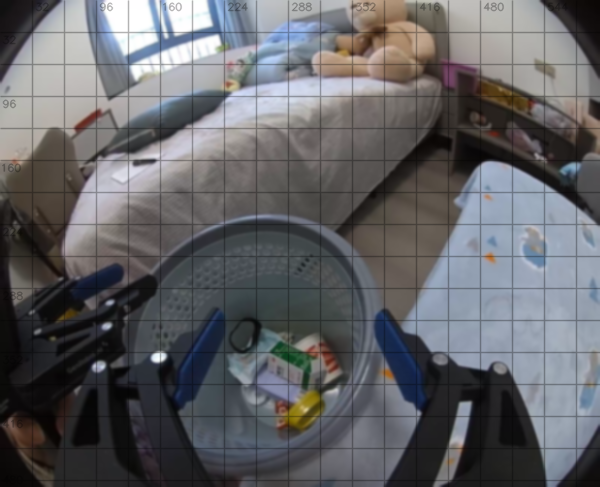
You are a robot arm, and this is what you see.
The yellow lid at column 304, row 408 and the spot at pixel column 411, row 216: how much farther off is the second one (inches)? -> ~23.9 in
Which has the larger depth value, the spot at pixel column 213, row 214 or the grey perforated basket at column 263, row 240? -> the spot at pixel column 213, row 214
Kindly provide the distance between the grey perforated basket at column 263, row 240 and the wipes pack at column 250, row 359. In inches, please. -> ~7.4 in
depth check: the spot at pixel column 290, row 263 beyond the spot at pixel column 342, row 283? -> yep
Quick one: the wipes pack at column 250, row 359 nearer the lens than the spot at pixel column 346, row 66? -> yep
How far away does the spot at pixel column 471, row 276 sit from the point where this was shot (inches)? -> ~7.2 in
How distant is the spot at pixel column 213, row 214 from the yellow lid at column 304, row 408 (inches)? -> ~15.0 in
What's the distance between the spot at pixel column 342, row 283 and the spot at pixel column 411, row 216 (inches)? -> ~31.2 in
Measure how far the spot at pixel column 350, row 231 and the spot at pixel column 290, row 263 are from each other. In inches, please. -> ~24.5 in
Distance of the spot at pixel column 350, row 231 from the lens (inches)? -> ~34.2 in
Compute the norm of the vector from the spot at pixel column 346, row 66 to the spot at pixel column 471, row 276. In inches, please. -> ~48.5 in
